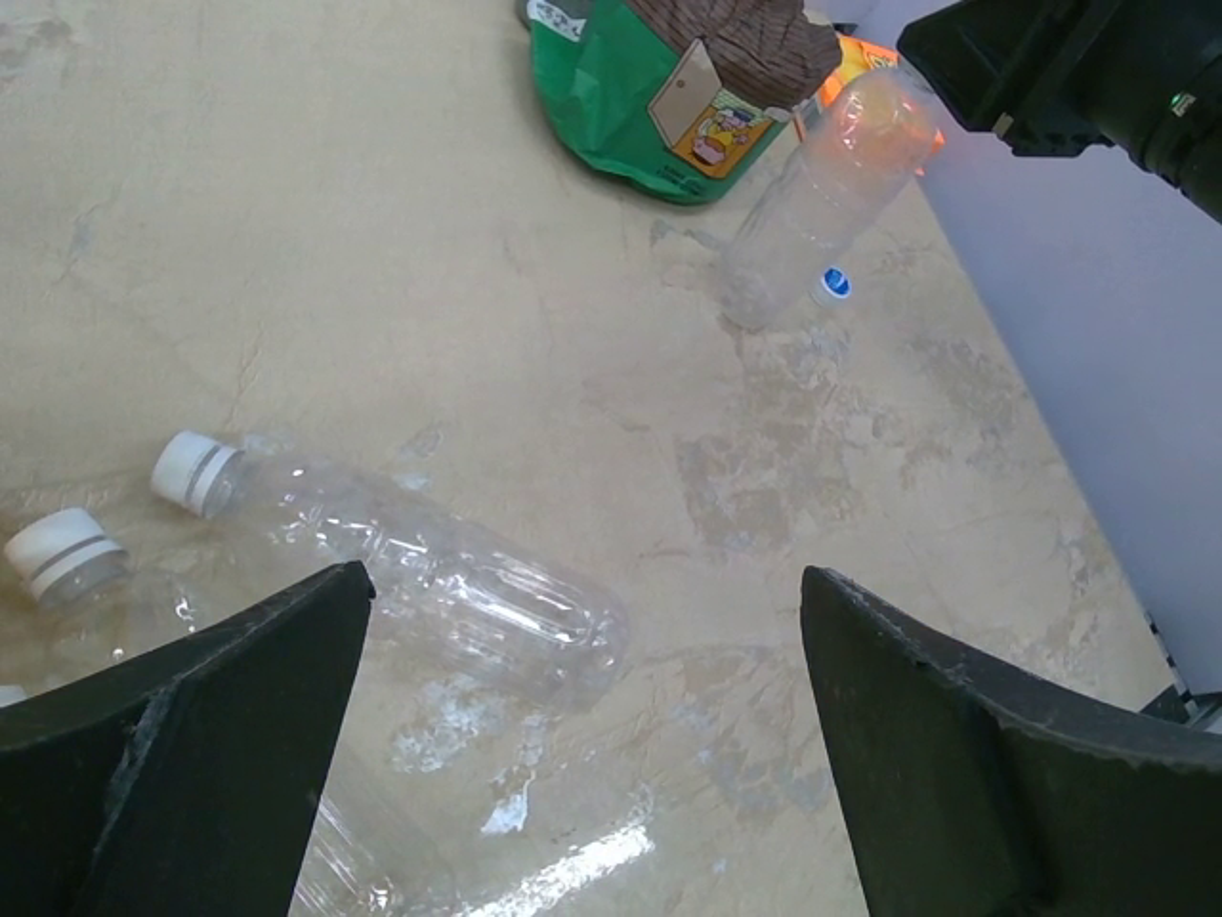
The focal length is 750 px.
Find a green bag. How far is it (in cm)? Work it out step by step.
Position in the image: (659, 94)
Edge pixels: (543, 102), (800, 102)
Span in the image = 800 - 543 = 257 px
Real span ≈ 16.8 cm
Depth = focal length * real span / span in the image = 750 * 16.8 / 257 = 49.0 cm
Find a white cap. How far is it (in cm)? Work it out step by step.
Position in the image: (65, 539)
Edge pixels: (45, 518), (73, 568)
Span in the image = sqrt((73 - 45)^2 + (568 - 518)^2) = 57 px
Real span ≈ 2.2 cm
Depth = focal length * real span / span in the image = 750 * 2.2 / 57 = 28.9 cm
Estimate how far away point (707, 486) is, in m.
0.467
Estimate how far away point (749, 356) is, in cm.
52.4
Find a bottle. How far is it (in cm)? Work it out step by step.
Position in the image: (520, 621)
Edge pixels: (167, 448), (613, 678)
Span in the image = sqrt((613 - 167)^2 + (678 - 448)^2) = 502 px
Real span ≈ 23.6 cm
Depth = focal length * real span / span in the image = 750 * 23.6 / 502 = 35.3 cm
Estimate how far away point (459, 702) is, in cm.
35.6
